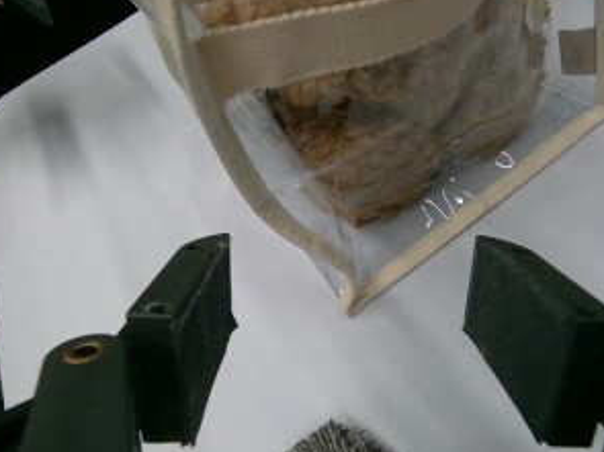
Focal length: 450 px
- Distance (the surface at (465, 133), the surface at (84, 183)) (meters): 0.332
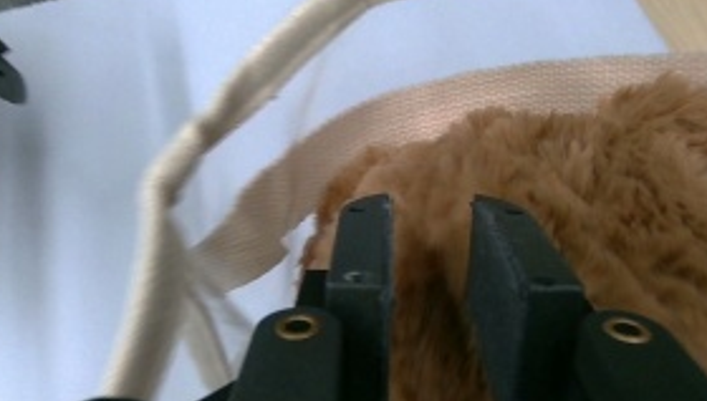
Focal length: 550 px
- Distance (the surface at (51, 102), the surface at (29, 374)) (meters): 0.173
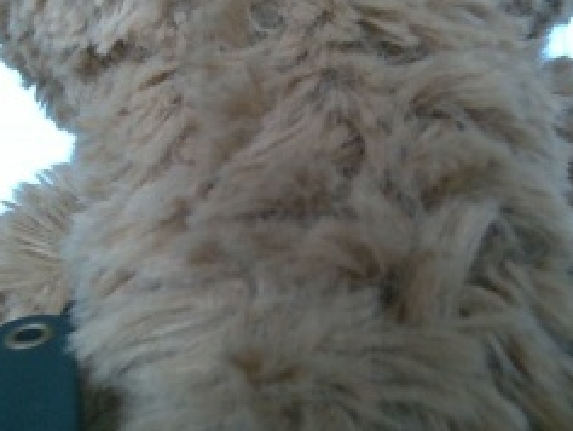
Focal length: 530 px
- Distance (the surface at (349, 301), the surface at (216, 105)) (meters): 0.032
